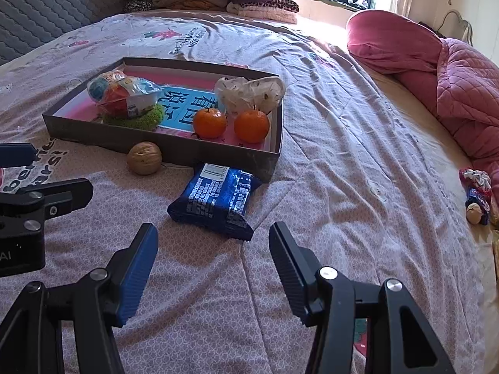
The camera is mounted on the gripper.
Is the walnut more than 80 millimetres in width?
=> No.
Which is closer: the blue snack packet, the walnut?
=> The blue snack packet.
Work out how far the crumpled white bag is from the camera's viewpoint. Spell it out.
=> Two hundred sixty-six millimetres.
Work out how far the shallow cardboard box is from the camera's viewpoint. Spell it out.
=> Two hundred thirty millimetres.
